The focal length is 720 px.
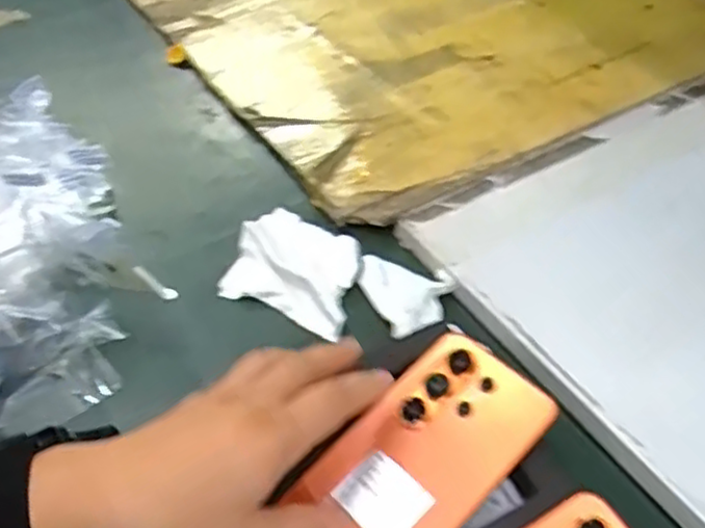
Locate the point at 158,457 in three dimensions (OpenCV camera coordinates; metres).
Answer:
(-0.083, 0.083, 0.310)

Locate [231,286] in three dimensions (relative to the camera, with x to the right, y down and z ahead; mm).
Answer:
(-85, 16, 507)

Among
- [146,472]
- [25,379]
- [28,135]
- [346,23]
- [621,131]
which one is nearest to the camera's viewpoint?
[146,472]

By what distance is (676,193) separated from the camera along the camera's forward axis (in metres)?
0.530

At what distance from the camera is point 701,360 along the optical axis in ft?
1.439

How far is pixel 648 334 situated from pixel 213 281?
11.51 inches

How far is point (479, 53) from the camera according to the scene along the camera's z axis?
0.677m

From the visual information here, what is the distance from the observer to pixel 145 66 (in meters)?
0.664

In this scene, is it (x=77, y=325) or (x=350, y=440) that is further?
(x=77, y=325)

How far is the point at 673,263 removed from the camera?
0.486 metres

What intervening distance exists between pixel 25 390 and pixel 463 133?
0.378m

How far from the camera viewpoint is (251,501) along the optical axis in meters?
0.312

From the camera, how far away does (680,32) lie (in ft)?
2.255

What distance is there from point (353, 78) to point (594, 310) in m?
0.311

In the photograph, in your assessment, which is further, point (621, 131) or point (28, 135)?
point (621, 131)

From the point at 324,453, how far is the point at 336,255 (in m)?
0.160

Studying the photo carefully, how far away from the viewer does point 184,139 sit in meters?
0.606

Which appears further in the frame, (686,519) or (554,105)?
(554,105)

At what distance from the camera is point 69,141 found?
49.7 cm

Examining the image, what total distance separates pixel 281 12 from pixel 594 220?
1.253 ft

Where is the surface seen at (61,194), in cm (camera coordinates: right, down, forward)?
(-20.0, -4.8, 49.8)

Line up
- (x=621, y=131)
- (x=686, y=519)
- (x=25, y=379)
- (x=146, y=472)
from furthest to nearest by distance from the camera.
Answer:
(x=621, y=131)
(x=25, y=379)
(x=686, y=519)
(x=146, y=472)

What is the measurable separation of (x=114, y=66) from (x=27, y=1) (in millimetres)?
125
